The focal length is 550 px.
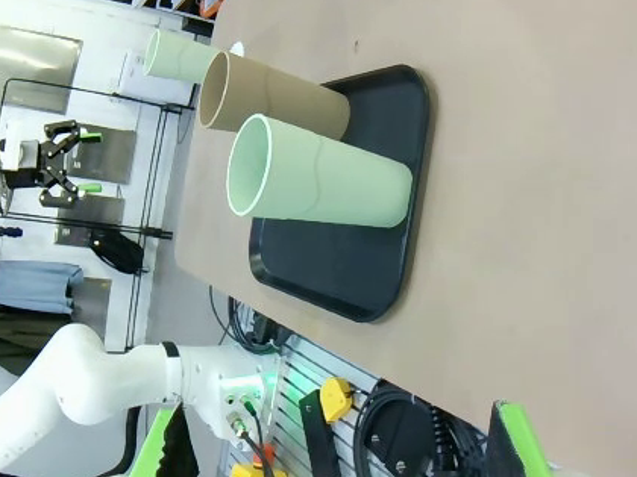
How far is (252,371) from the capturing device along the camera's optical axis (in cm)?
100.0

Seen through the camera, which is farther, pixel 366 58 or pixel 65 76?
pixel 65 76

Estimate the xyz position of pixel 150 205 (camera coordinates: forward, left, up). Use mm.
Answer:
(4207, 1322, 270)

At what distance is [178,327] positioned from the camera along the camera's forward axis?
12.283 feet

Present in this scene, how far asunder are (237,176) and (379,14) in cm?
27.4

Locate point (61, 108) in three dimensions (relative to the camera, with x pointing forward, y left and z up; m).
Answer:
(3.776, 1.939, 0.999)

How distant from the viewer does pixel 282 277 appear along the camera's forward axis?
71.6cm

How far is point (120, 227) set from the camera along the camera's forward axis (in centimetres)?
412.4

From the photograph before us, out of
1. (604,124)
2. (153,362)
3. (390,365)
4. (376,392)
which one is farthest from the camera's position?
(153,362)

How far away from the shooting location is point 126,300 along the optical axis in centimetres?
423.0

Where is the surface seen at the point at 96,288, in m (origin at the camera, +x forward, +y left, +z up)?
(4.094, 1.755, -0.380)

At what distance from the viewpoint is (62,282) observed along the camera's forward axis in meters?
3.85

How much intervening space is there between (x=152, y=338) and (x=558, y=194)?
4219 millimetres

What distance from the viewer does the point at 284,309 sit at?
701mm

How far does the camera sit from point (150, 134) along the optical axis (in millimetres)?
4131

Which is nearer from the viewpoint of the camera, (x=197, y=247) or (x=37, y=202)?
(x=197, y=247)

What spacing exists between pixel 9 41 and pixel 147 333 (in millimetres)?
2577

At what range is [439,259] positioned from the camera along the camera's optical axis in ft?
1.56

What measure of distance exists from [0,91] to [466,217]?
4.11 m

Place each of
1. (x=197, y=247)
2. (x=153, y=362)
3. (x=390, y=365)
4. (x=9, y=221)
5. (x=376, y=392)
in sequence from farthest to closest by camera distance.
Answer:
(x=9, y=221), (x=197, y=247), (x=153, y=362), (x=376, y=392), (x=390, y=365)

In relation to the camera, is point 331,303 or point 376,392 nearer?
point 331,303

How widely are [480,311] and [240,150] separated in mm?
251

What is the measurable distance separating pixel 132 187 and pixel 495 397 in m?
4.09
